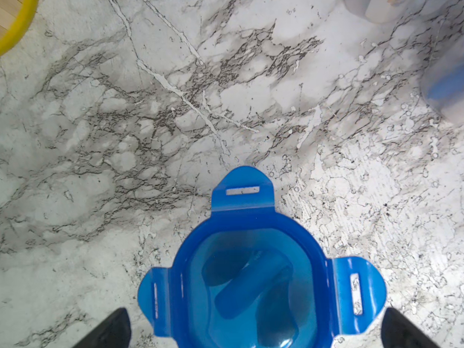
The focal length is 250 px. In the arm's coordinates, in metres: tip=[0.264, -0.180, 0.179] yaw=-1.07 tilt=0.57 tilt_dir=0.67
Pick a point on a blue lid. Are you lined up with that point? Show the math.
Blue lid: pixel (253, 303)
Going straight down, the gripper lands at: (255, 294)
Offset right in the picture ≈ -0.002 m
Offset up in the picture ≈ -0.005 m
Picture right, in the arm's axes = (cos(yaw), sin(yaw)) = (cos(-1.07), sin(-1.07)) = (0.480, -0.877)
Picture up, in the arm's axes = (-sin(yaw), cos(yaw)) = (0.877, 0.480)
Move = offset right · picture right + offset up · picture up = -0.002 · (0.480, -0.877) + (-0.005) · (0.877, 0.480) = (-0.005, -0.001) m
Target = tip + move = (0.264, -0.180) + (-0.005, -0.001) = (0.259, -0.181) m
Distance to move = √((-0.005)² + (-0.001)²) = 0.005 m
Lined up (within 0.02 m)? 0.005 < 0.02, so yes
